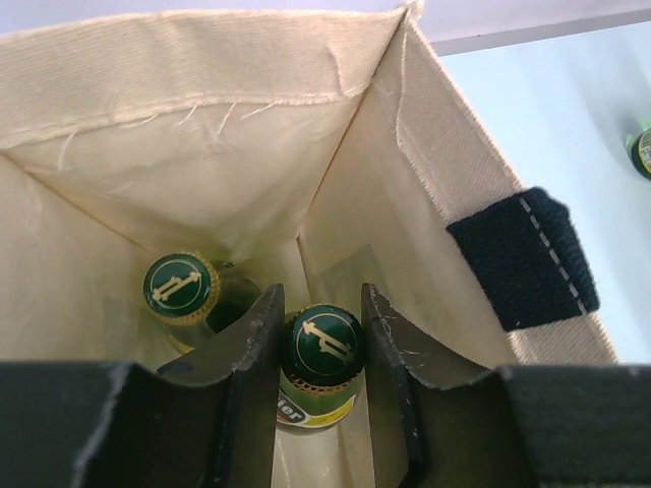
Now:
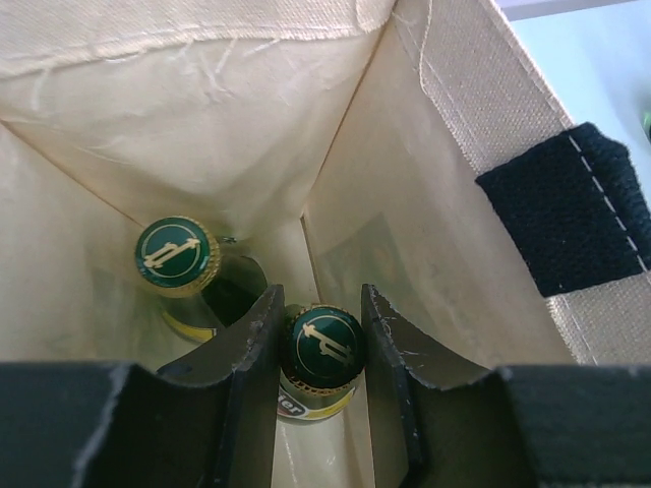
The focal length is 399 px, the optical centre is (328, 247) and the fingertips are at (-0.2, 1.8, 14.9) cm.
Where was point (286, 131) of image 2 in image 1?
[280, 174]
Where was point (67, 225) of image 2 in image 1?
[82, 261]
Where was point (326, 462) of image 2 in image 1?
[320, 473]
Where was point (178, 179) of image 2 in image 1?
[182, 215]
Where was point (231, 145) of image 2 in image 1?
[230, 187]
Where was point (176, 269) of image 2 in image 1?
[180, 301]
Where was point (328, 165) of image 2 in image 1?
[319, 198]
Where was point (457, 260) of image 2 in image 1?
[434, 293]
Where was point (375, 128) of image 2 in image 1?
[360, 173]
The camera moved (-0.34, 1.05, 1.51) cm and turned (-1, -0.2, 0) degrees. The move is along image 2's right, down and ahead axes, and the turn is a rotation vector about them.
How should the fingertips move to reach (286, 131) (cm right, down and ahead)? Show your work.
Match in image 1: (280, 174)
Lens distortion: small
Without the rotation = (280, 174) rotated by (1, 0.2, 0) degrees = (281, 167)
Parallax in y = 167 - 131 = 36 px
Pixels from centre = 167 - 247 = -80 px
Depth = (focal length · move down - pixels from centre · move ahead) / parallax = (399 · 1.05 - (-80) · 1.51) / 36 = (418.95 - (-120.8)) / 36 = 539.75 / 36 = 15.0 cm
Right of the camera = (x - centre x) · depth / focal length = (286 - 328) · 15.0 / 399 = -1.6 cm
Down from the camera = (y - centre y) · depth / focal length = (131 - 247) · 15.0 / 399 = -4.4 cm
Offset = (right, down, depth) - fingertips = (-1.6, -4.4, 15.0) - (-0.2, 1.8, 14.9) = (-1.4, -6.2, 0.1) cm
Between the fingers? no
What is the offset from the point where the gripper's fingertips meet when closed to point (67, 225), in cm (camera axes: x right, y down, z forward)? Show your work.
Match in image 1: (82, 261)
Lens distortion: small
Without the rotation = (82, 261) rotated by (1, 0.2, 0) degrees = (84, 254)
Parallax in y = 254 - 225 = 29 px
Pixels from centre = 254 - 247 = 7 px
Depth = (focal length · move down - pixels from centre · move ahead) / parallax = (399 · 1.05 - 7 · 1.51) / 29 = (418.95 - 10.57) / 29 = 408.38 / 29 = 14.1 cm
Right of the camera ≈ -9.4 cm
Down from the camera ≈ -0.8 cm
Offset = (right, down, depth) - fingertips = (-9.4, -0.8, 14.1) - (-0.2, 1.8, 14.9) = (-9.2, -2.6, -0.8) cm
Between the fingers? no
